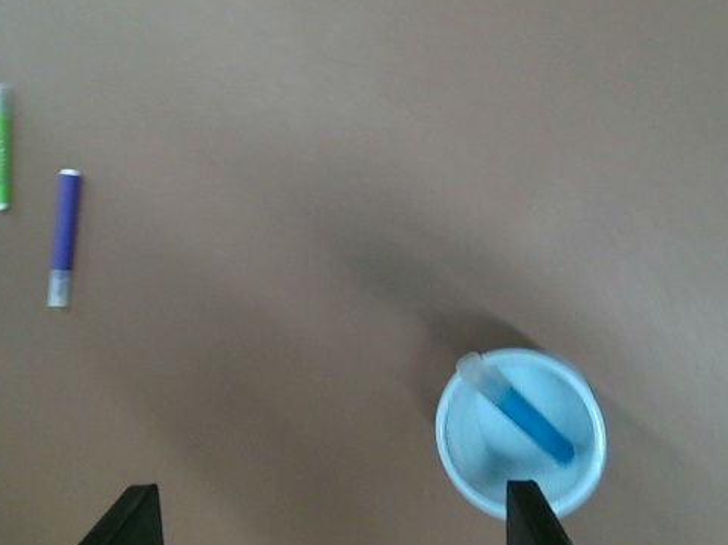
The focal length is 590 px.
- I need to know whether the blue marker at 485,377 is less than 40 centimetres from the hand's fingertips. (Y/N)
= Y
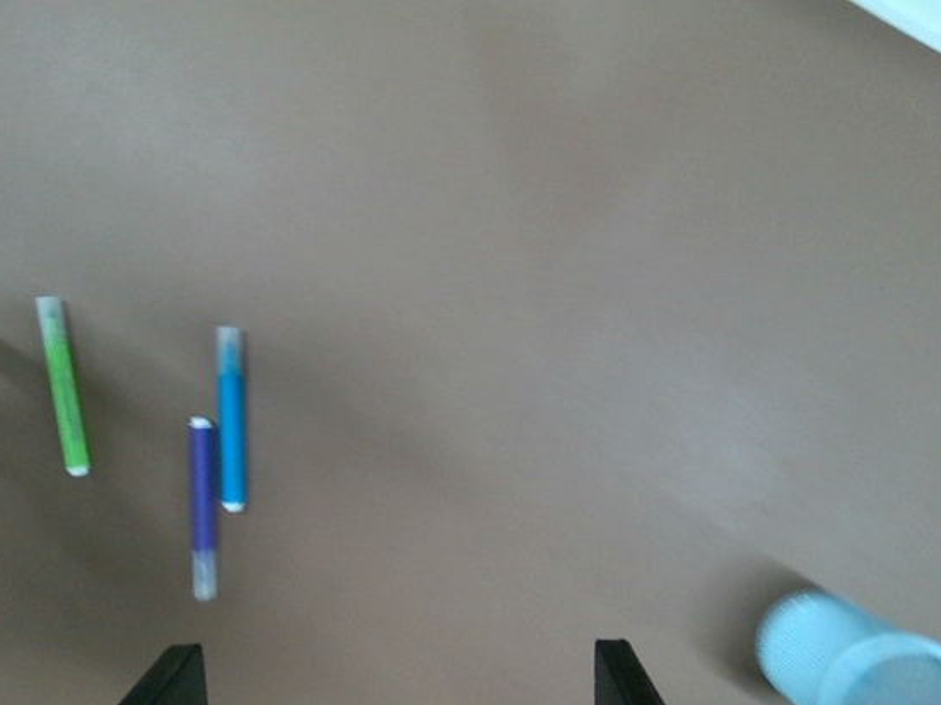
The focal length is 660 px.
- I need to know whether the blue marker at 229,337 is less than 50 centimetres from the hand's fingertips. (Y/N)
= Y
